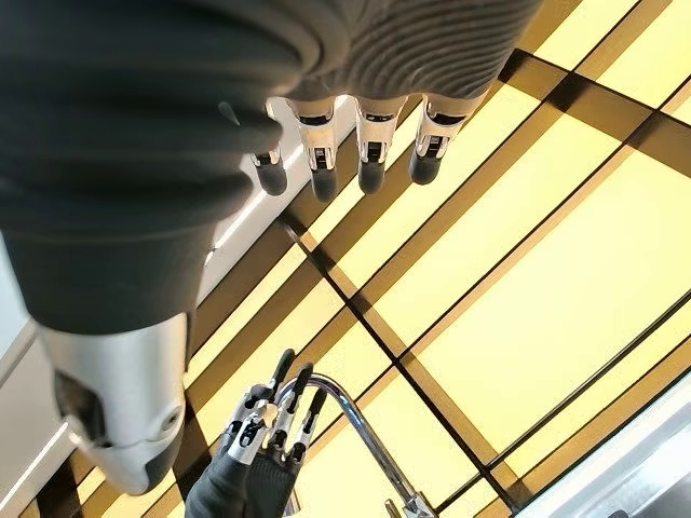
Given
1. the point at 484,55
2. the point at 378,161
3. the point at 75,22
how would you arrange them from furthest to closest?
1. the point at 378,161
2. the point at 484,55
3. the point at 75,22

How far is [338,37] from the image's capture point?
62mm

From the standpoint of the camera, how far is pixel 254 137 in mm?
60

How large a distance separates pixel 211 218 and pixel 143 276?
0.050 feet

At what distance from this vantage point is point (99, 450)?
7.6 centimetres

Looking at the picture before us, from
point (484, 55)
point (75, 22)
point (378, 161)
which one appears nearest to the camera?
point (75, 22)

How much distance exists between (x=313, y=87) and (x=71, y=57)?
6.1 centimetres

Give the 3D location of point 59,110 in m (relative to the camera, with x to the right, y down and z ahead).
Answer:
(-0.035, -0.021, 0.044)

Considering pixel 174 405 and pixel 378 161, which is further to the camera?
pixel 378 161

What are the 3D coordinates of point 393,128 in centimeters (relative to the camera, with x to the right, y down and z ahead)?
(2.9, -6.5, 15.2)

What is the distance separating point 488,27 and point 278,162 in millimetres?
110

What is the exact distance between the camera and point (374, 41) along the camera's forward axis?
7.0cm

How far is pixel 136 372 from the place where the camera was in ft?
0.224

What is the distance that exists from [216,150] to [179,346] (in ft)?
0.140

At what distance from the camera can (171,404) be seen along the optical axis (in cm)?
7.9

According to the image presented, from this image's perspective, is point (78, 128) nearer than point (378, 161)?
Yes

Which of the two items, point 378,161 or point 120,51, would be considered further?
point 378,161

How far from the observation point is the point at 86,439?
75 millimetres

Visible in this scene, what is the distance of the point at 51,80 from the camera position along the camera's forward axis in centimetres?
4.2

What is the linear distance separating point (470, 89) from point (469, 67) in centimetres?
1.1

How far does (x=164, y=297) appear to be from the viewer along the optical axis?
2.49 inches

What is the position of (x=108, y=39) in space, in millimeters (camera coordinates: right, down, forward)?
(-27, -29, 41)

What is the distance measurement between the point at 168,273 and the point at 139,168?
0.74 inches
